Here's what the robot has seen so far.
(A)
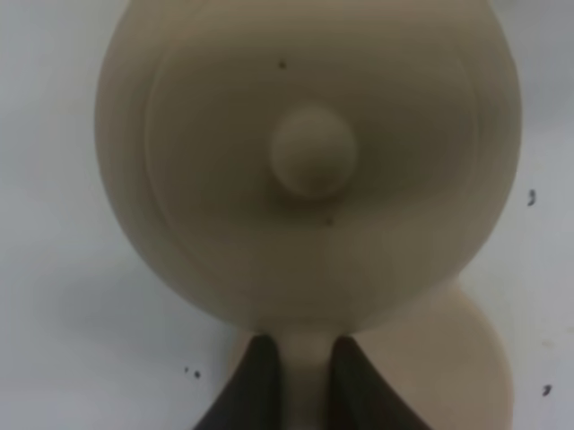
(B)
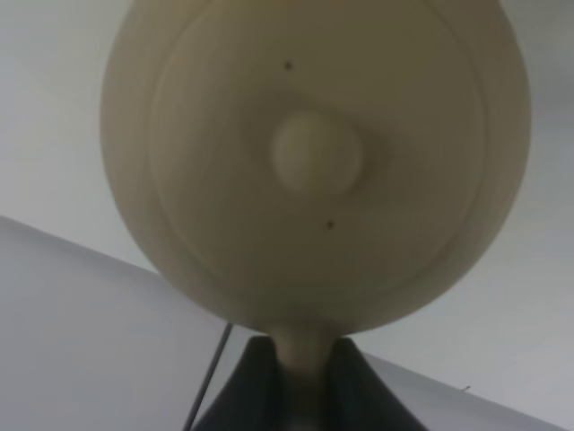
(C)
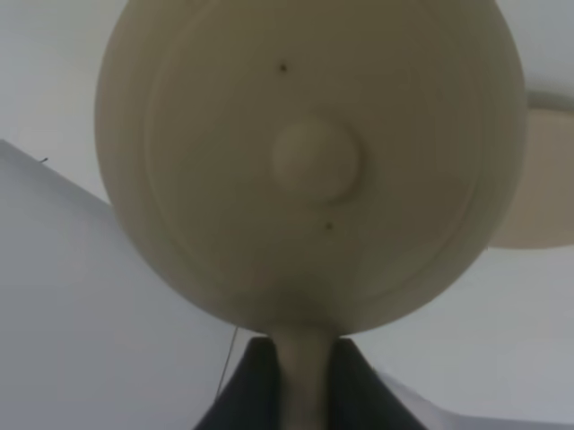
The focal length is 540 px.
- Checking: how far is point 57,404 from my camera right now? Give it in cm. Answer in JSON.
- {"answer_cm": 36.0}
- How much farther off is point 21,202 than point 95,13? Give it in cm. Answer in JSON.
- {"answer_cm": 10.7}
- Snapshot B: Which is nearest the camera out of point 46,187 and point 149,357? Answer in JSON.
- {"answer": "point 46,187"}
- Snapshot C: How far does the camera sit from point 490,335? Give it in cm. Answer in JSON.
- {"answer_cm": 41.4}
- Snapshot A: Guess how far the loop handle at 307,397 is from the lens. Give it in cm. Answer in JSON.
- {"answer_cm": 10.8}
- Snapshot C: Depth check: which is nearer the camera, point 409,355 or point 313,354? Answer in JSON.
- {"answer": "point 313,354"}
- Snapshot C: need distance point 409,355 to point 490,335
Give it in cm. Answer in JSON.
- {"answer_cm": 8.4}
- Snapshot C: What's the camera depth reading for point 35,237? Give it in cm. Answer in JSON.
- {"answer_cm": 34.1}
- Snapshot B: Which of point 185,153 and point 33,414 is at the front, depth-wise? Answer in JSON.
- {"answer": "point 185,153"}
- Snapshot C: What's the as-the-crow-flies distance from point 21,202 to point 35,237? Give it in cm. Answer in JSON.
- {"answer_cm": 2.4}
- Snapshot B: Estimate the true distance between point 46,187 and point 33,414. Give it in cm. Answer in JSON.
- {"answer_cm": 17.0}
